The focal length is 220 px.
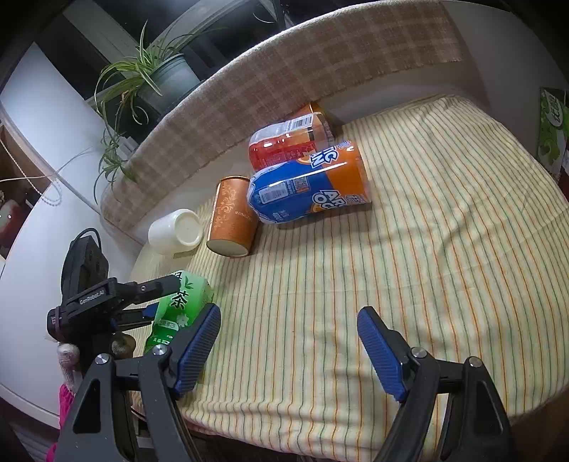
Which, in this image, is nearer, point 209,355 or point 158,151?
point 209,355

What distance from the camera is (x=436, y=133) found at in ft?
0.659

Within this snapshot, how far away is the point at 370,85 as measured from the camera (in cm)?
26.3

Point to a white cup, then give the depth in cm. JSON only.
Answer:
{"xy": [176, 230], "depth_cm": 31.4}

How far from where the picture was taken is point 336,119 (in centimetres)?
31.9

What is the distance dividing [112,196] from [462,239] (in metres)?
0.701

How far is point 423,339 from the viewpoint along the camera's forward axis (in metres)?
0.123

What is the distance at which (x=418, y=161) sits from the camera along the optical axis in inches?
7.93

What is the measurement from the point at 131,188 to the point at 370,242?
0.537 m

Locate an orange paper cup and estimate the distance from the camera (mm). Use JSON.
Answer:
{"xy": [233, 216], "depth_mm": 246}

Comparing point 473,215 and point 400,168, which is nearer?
point 473,215

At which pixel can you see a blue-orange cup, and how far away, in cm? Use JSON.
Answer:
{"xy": [309, 182], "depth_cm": 19.7}

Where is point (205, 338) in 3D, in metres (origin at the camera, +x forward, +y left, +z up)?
(0.091, 0.038, -0.043)

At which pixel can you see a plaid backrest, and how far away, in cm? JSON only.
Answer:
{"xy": [285, 70], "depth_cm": 25.4}

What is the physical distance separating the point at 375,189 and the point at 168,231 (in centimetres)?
30.3

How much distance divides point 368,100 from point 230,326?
1.274 ft

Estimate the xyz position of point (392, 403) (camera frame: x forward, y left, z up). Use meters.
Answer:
(0.109, -0.072, -0.107)

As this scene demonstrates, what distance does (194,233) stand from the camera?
34.7cm

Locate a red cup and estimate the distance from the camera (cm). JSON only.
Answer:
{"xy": [288, 140], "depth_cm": 23.6}

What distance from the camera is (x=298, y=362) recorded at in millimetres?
164

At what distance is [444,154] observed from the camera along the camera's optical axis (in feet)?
0.607
